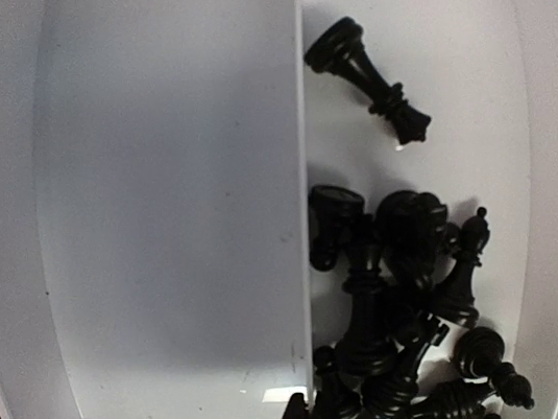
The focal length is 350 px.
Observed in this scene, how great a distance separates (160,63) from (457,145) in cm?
10.3

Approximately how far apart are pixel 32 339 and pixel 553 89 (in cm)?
20.8

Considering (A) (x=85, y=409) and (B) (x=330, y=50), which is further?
(A) (x=85, y=409)

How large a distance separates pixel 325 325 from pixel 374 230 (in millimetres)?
36

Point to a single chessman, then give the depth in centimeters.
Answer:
[366, 80], 9.9 centimeters

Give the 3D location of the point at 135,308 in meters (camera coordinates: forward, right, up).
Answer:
(0.116, -0.052, -0.035)

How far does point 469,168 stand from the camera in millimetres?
105

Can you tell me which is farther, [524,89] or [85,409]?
[85,409]

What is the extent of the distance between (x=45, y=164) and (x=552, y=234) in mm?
185

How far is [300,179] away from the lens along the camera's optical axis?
4.00 inches

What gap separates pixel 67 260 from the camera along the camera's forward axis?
11.4cm

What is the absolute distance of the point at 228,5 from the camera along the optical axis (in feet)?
0.343

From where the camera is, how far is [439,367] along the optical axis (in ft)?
0.364

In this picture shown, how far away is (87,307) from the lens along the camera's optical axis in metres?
0.116

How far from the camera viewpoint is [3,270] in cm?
9.3

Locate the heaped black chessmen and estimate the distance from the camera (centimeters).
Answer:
(403, 310), 10.1 centimeters

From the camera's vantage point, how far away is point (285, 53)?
0.347 feet

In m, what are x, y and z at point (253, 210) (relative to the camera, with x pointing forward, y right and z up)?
(0.111, -0.008, 0.000)
